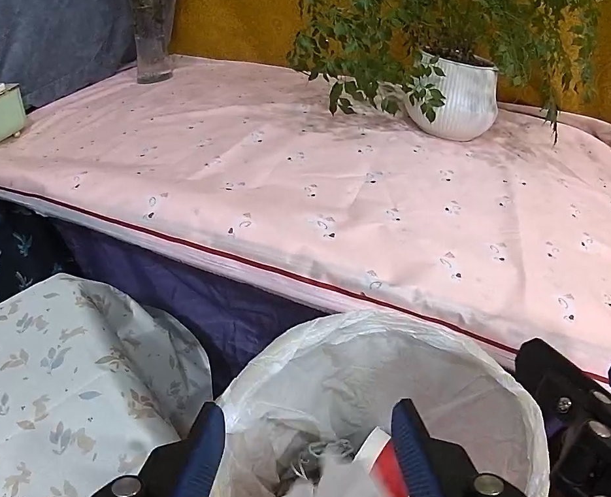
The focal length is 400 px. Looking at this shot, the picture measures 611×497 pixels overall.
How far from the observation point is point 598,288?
348 millimetres

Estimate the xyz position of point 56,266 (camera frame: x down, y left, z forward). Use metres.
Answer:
(0.021, 0.504, 0.704)

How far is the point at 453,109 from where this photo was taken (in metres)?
0.572

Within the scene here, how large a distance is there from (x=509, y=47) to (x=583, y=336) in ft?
1.191

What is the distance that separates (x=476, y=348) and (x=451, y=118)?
41.0 centimetres

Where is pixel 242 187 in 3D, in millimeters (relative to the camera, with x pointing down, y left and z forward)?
(-72, 72, 462)

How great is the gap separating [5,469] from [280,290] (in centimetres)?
29.3

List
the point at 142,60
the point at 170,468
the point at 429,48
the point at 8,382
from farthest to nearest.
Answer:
the point at 142,60
the point at 429,48
the point at 8,382
the point at 170,468

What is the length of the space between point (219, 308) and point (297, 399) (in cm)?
40.2

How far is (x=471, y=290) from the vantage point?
0.334 meters

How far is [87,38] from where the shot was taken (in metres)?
0.889

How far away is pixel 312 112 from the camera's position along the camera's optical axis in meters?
0.687

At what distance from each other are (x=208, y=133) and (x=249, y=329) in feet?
1.155

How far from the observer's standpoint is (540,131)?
70.3cm

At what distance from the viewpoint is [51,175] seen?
489 mm

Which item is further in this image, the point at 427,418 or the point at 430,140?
the point at 430,140

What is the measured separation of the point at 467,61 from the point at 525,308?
0.458m

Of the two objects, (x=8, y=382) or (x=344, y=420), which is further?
(x=344, y=420)

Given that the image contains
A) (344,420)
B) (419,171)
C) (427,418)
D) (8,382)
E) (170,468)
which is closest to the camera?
(170,468)

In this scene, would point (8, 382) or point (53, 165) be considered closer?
point (8, 382)

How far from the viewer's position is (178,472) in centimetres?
7.8

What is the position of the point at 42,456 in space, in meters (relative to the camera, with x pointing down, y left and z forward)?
(0.152, 0.205, 0.229)

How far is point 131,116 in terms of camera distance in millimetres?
707
